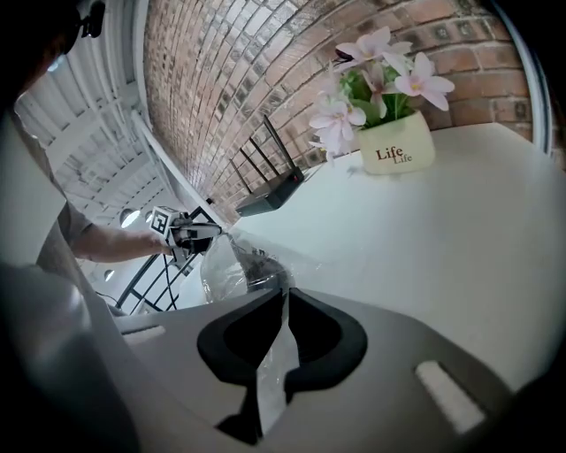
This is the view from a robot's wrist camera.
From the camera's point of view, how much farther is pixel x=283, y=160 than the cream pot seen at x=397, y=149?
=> about 40.3 centimetres
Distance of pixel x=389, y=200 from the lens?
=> about 14.5 centimetres
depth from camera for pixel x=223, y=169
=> about 88.6 centimetres
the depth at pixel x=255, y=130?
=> about 49.6 centimetres
